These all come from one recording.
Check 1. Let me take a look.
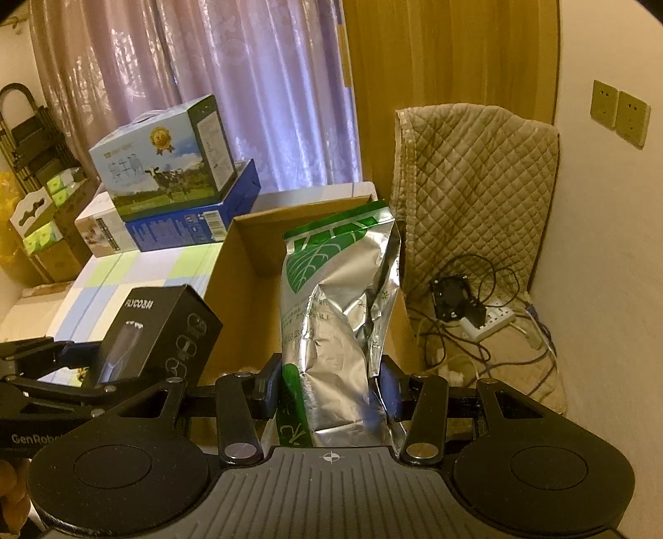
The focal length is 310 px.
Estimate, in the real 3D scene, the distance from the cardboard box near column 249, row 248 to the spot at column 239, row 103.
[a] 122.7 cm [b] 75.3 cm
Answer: a
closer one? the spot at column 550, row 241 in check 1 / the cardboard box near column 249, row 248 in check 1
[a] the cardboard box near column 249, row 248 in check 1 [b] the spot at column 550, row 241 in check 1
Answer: a
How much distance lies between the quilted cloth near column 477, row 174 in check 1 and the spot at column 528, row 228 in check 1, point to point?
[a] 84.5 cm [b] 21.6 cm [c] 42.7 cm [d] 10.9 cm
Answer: b
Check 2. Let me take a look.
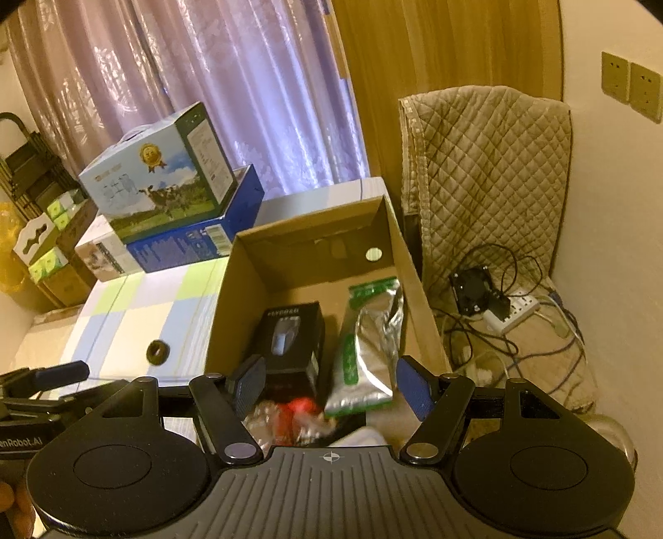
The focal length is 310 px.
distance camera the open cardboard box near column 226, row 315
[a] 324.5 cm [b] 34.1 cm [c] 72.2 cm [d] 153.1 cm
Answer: b
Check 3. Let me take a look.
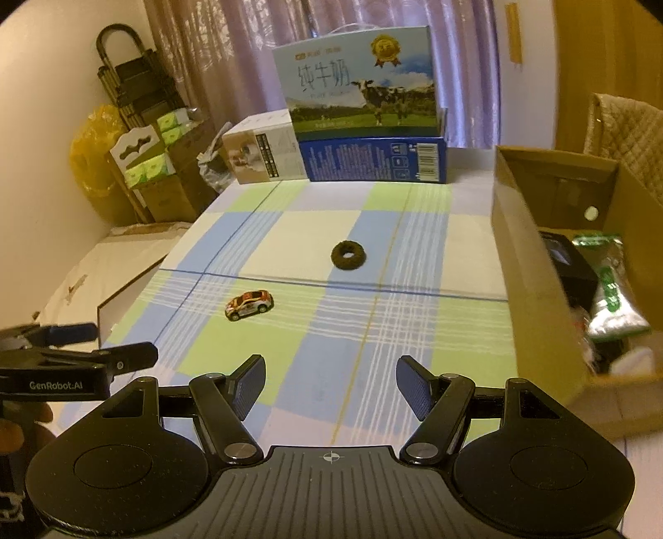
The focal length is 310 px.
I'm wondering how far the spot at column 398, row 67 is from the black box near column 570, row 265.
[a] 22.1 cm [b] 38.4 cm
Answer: b
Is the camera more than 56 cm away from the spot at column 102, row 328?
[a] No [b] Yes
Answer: b
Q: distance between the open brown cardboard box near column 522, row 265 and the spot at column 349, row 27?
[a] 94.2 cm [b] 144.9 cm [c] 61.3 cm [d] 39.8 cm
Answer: b
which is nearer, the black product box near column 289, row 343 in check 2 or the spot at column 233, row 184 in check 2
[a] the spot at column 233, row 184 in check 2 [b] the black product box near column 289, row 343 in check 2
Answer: b
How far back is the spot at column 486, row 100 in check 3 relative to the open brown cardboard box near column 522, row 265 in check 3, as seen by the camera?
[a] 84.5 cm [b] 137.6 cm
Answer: a
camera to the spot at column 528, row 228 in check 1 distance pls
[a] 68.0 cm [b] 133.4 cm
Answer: a
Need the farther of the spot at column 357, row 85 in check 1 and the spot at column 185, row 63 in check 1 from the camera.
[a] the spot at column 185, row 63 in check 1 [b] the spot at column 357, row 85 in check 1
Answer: a
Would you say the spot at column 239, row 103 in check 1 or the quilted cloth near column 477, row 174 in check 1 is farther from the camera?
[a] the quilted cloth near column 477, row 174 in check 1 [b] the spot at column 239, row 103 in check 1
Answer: b
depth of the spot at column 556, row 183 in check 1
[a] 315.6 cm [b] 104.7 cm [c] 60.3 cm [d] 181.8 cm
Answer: c
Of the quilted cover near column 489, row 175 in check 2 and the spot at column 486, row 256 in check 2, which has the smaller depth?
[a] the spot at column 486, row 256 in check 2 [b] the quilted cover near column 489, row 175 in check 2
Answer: b
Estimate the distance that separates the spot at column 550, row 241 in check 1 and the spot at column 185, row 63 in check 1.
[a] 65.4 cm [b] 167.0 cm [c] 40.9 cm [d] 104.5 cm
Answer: b
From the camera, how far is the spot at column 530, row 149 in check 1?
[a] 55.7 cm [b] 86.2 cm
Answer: a
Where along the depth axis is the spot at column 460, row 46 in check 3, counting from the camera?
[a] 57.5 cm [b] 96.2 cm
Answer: b
